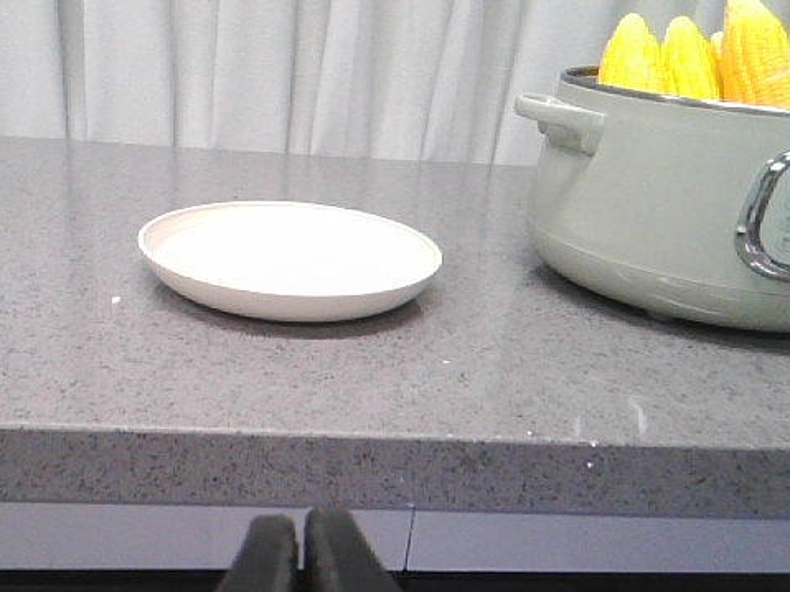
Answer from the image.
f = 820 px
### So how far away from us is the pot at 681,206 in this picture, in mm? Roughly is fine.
466 millimetres.

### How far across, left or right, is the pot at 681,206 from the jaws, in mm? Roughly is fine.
Right by 224 millimetres.

